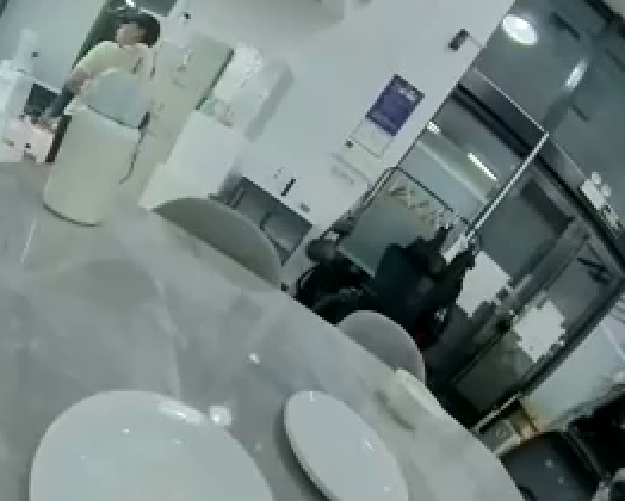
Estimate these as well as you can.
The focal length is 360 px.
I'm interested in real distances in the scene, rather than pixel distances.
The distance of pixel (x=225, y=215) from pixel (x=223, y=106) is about 2.5 meters.
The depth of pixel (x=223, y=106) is 2.9 meters.
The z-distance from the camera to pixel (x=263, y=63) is 2.9 meters.
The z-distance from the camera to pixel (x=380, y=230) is 3.3 meters.
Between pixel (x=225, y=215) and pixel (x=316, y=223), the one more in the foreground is pixel (x=225, y=215).
